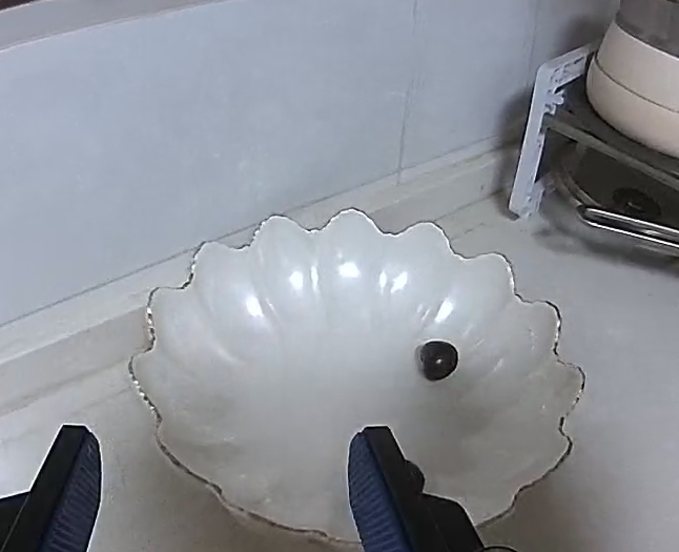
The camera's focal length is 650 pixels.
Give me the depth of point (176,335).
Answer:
418 mm.
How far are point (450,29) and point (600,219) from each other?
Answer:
208 mm.
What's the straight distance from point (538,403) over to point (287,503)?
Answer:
173 mm.
